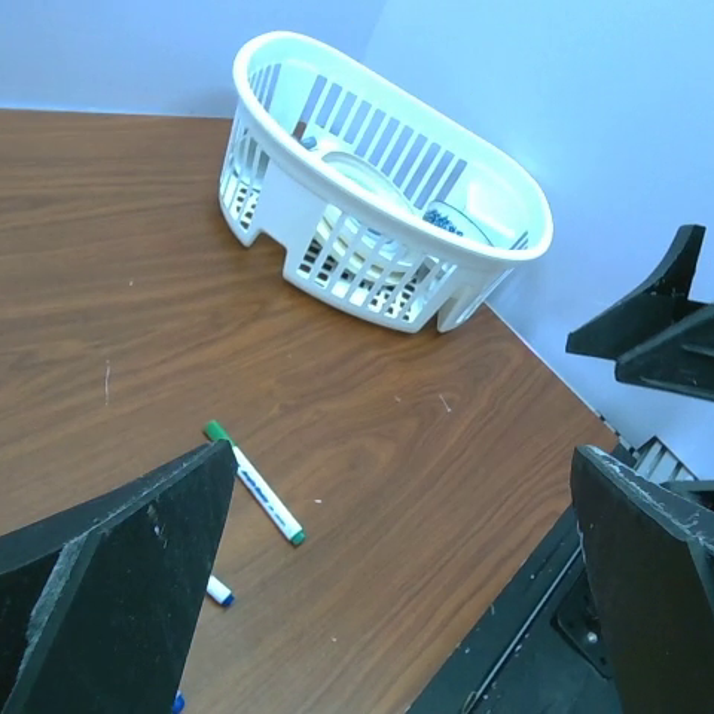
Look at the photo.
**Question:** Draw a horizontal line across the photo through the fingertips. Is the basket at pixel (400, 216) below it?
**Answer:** No.

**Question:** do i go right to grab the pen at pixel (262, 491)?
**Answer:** No.

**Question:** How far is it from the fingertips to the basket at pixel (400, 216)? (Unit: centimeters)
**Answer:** About 42.7 centimeters.

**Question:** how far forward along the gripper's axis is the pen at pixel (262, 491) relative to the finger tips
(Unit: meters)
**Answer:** About 0.147 meters.

